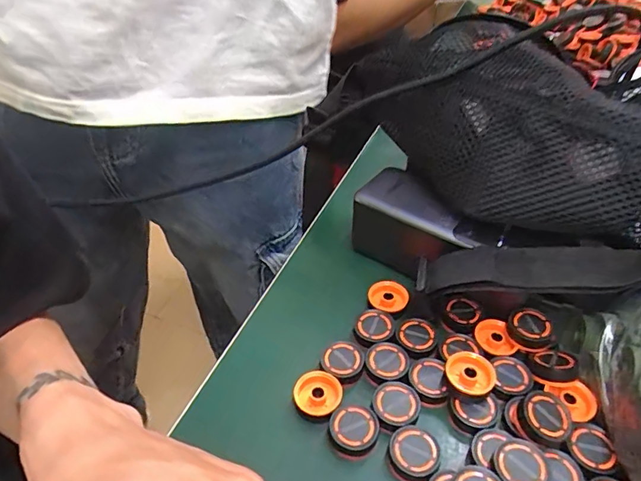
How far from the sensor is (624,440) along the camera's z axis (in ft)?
0.71

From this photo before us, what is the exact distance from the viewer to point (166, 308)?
4.195 feet

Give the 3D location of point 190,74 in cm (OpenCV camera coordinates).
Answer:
(-10.7, -13.6, 38.7)

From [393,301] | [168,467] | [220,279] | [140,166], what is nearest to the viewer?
[168,467]

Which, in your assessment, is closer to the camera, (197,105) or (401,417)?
(401,417)

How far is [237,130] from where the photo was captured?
1.434 ft

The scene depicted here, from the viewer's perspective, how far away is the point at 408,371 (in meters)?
0.27

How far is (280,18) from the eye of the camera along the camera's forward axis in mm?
388

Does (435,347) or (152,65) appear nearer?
(435,347)

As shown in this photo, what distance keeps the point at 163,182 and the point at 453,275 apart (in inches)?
12.16

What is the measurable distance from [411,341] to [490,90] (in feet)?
0.50

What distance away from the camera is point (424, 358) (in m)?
0.27

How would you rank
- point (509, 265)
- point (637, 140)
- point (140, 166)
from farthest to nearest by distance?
point (140, 166) → point (509, 265) → point (637, 140)

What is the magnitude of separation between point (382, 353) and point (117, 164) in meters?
0.32

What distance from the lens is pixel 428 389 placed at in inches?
10.21

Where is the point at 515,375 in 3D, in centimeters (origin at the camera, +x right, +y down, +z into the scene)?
(10.8, 7.5, 26.2)

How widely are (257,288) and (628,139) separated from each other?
1.357 ft

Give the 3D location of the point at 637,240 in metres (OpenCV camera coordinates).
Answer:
(0.168, 0.000, 0.251)

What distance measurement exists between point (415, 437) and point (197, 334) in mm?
1115

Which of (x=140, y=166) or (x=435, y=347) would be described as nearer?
(x=435, y=347)

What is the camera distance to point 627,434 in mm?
216

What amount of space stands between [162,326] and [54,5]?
1062 millimetres

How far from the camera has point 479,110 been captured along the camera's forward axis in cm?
28.1
